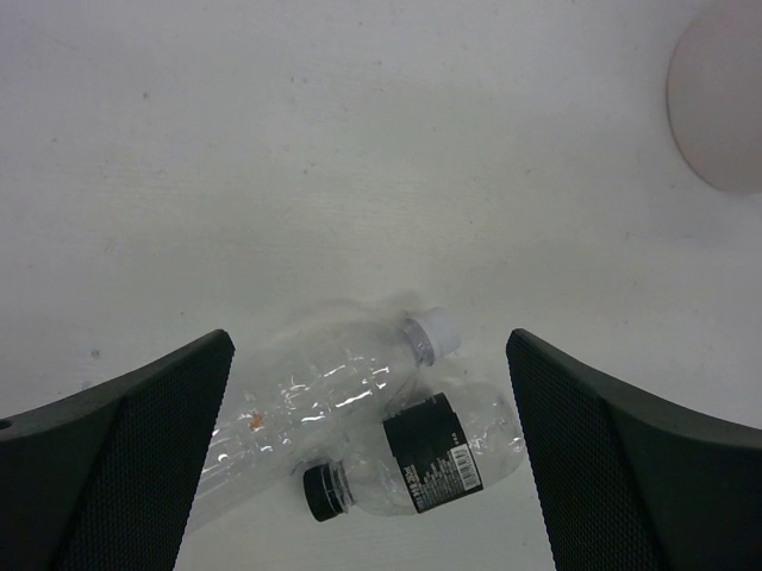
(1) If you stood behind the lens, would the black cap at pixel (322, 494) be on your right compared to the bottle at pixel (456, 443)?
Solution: no
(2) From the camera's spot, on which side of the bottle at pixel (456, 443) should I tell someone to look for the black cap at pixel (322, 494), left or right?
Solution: left
